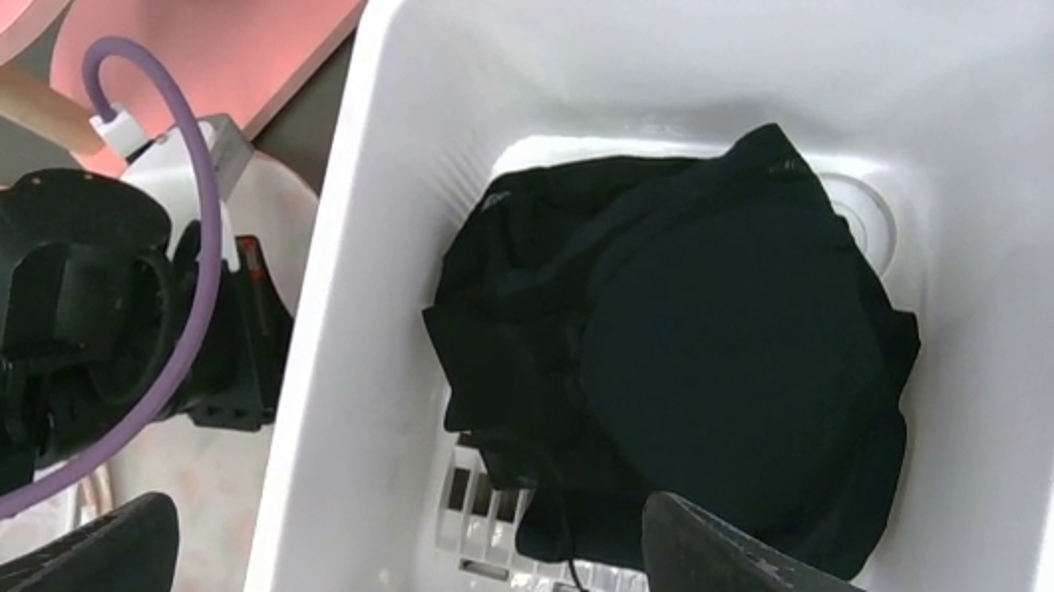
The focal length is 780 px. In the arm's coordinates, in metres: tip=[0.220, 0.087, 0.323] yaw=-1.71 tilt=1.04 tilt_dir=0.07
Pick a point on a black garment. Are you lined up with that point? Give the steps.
Black garment: pixel (651, 326)
Going straight down, the gripper lands at: (568, 506)
Gap right in the image ≈ 0.040 m
Gap up in the image ≈ 0.073 m
Image right, in the arm's axes = (cos(yaw), sin(yaw)) = (cos(-1.71), sin(-1.71)) = (-0.139, -0.990)
Image up, in the arm's axes = (-sin(yaw), cos(yaw)) = (0.990, -0.139)
Move = gap right · image right + gap up · image up = 0.040 · (-0.139, -0.990) + 0.073 · (0.990, -0.139) = (0.067, -0.050) m
Target = tip + move = (0.220, 0.087) + (0.067, -0.050) = (0.287, 0.037) m
Distance to move = √(0.067² + (-0.050)²) = 0.084 m
Lined up (within 0.02 m)? 0.084 ≥ 0.02, so no
